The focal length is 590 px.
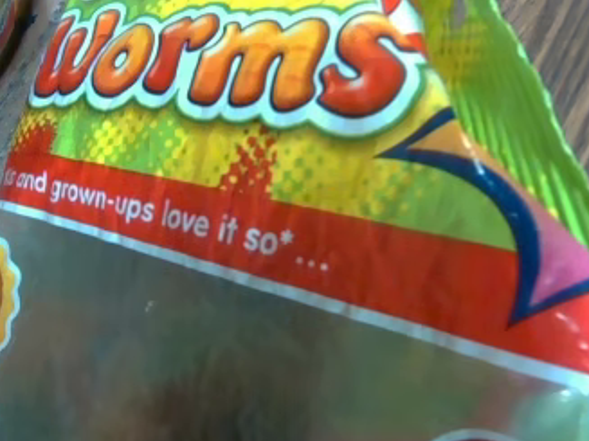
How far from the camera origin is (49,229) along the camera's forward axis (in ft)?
0.257

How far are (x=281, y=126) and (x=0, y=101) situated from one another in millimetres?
79

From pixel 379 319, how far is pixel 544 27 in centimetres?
10.6

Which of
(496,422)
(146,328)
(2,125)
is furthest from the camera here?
(2,125)

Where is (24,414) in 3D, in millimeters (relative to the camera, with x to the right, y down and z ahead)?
(-38, 28, 77)

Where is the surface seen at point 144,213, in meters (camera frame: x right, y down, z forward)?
(-0.018, -0.001, 0.070)

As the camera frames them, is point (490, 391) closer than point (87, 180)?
Yes

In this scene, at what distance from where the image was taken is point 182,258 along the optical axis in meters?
0.067

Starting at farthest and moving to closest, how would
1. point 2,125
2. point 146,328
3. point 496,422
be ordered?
1. point 2,125
2. point 146,328
3. point 496,422

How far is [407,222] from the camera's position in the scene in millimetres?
55

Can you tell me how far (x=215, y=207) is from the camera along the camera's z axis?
0.066 metres

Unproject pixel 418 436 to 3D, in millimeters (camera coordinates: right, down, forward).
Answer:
(11, 20, 53)

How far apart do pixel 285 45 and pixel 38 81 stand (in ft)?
0.161

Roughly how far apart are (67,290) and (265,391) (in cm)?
3.2

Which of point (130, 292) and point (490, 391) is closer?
point (490, 391)

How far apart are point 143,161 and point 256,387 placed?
3.1 centimetres

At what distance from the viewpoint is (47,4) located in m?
0.118

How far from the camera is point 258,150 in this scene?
64mm

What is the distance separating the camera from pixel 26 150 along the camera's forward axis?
86 millimetres

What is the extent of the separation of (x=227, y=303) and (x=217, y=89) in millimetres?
25

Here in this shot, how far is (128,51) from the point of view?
79 mm

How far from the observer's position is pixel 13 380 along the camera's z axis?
0.256 feet

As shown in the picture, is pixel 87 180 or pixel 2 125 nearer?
pixel 87 180
